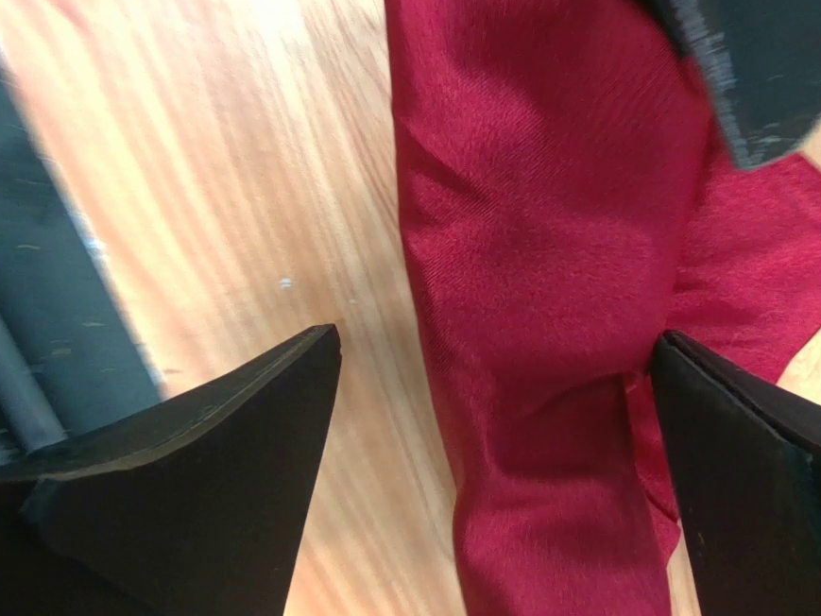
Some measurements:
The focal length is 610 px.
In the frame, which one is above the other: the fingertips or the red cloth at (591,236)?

The red cloth at (591,236).

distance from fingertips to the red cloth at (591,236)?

Approximately 3.6 cm.

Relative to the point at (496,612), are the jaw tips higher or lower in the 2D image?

Higher.

